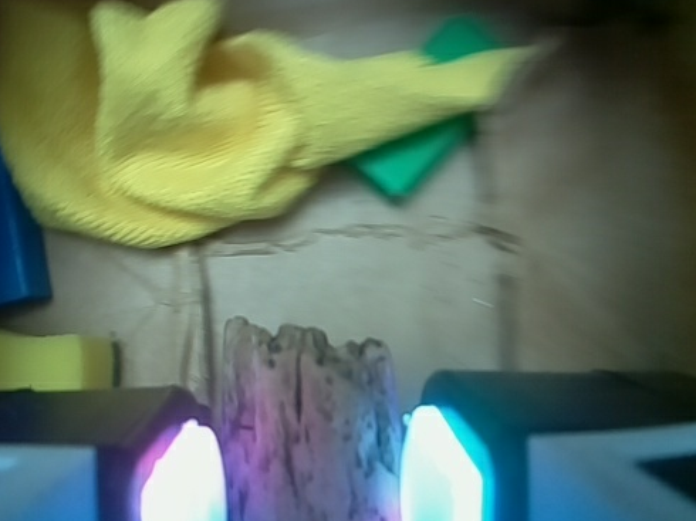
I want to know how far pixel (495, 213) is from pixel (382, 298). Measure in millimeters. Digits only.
48
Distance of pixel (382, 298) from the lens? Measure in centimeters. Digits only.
16
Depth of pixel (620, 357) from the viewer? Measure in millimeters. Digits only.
165
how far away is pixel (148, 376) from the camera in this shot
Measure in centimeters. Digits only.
15
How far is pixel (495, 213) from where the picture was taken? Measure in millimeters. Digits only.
164
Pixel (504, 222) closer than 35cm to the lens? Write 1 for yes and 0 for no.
1
